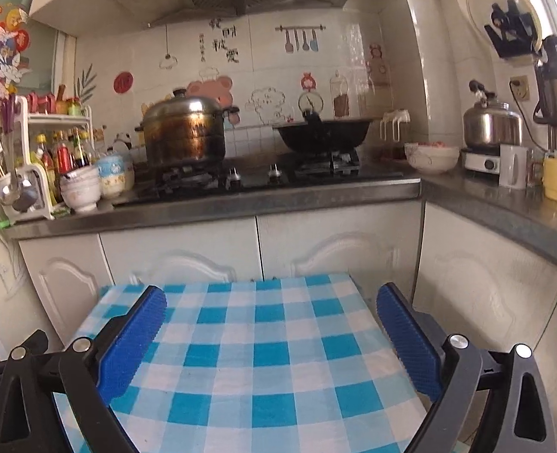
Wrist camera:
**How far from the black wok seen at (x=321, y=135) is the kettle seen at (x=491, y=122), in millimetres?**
484mm

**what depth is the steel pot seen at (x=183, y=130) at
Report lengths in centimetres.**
65.3cm

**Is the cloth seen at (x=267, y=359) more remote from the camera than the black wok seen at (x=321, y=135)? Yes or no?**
no

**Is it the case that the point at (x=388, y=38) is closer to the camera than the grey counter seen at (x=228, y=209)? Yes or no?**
no

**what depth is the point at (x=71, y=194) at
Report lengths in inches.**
20.8in

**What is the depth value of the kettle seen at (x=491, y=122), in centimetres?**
48.6cm

